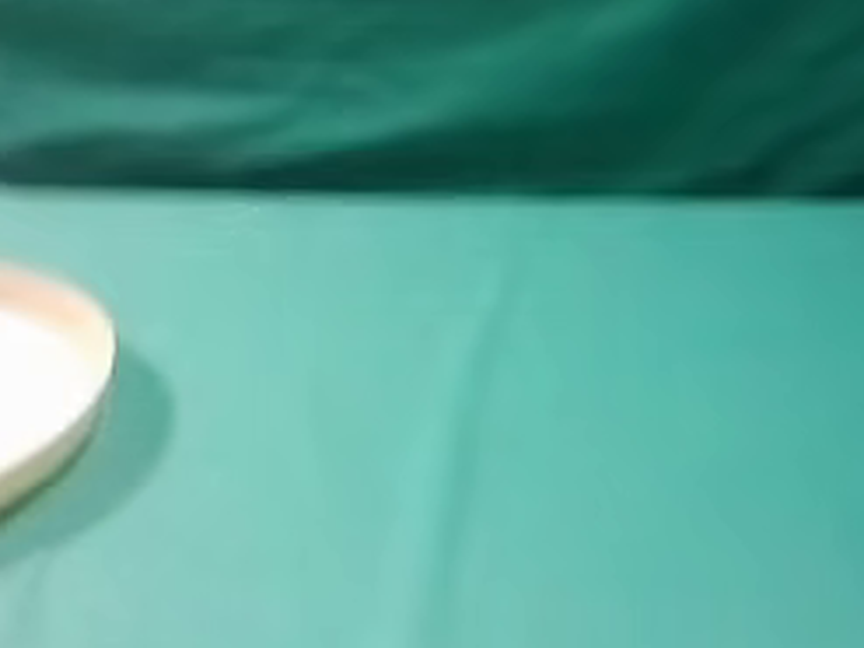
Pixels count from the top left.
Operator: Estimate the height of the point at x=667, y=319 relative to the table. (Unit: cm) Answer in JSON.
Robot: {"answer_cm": 0.0}
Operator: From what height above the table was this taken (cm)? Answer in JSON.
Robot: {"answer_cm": 30.1}
